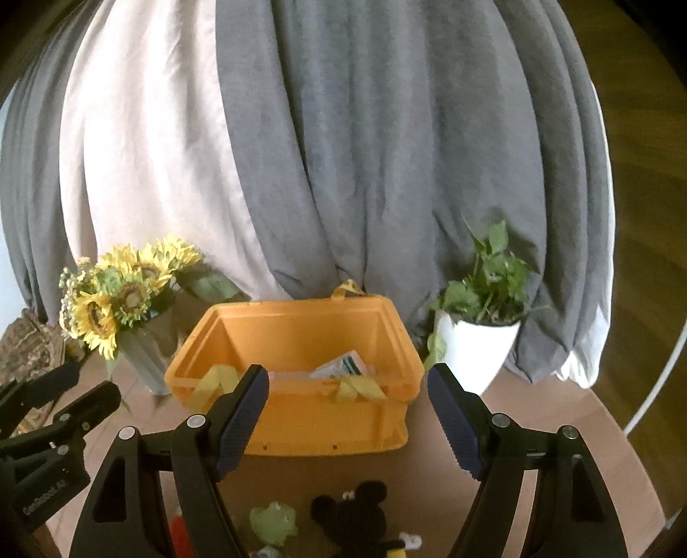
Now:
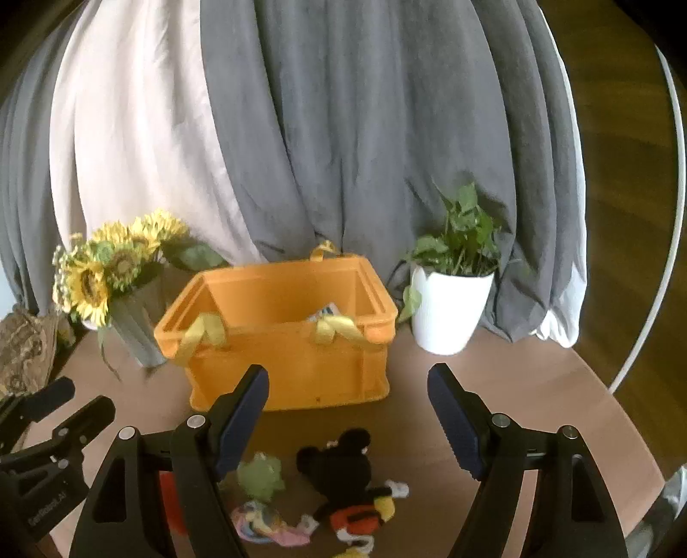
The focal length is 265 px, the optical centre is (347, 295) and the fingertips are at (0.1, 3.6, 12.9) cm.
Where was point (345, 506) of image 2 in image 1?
[358, 556]
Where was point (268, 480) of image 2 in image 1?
[282, 528]
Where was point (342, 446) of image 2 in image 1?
[358, 498]
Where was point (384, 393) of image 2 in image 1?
[402, 442]
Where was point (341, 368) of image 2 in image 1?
[361, 420]
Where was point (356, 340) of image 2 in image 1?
[378, 399]
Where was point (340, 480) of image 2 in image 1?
[354, 530]
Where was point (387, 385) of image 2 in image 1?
[405, 433]
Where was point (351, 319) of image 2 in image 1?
[374, 379]
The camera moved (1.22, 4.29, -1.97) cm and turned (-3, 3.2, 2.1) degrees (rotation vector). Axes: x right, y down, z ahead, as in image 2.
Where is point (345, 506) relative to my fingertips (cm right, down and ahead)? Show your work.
Same point in image 1: (358, 556)
Lens distortion: too large to triangulate
Depth ≈ 18.3 cm
Right of the camera ≈ -0.1 cm
Down from the camera ≈ 19.0 cm
From the fingertips = (right, down, depth) − fingertips = (-0.1, 19.0, 18.3) − (0.1, 3.6, 12.9) = (-0.2, 15.4, 5.4) cm
Between the fingers? no
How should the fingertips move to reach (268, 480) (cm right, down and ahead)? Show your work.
Same point in image 1: (282, 528)
Lens distortion: too large to triangulate
Depth ≈ 21.5 cm
Right of the camera ≈ -8.2 cm
Down from the camera ≈ 19.0 cm
From the fingertips = (right, down, depth) − fingertips = (-8.2, 19.0, 21.5) − (0.1, 3.6, 12.9) = (-8.3, 15.4, 8.6) cm
Between the fingers? no
